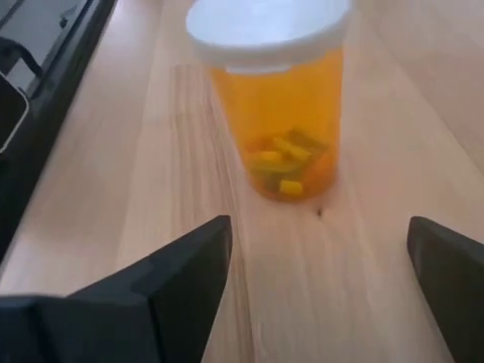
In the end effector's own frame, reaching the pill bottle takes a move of 1.6 cm left, 6.0 cm up and 1.1 cm back.
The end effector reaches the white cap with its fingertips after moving 2.1 cm left, 6.2 cm up and 0.7 cm back.
